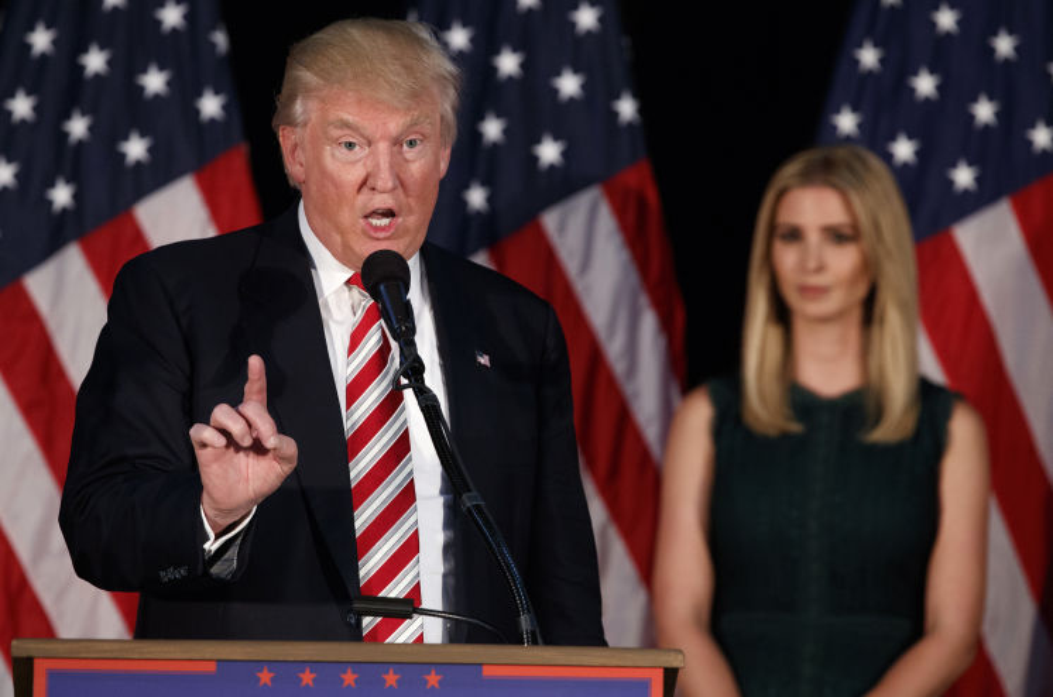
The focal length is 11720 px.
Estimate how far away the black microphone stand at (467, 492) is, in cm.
1479.6
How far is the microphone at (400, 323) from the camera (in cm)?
1487.7
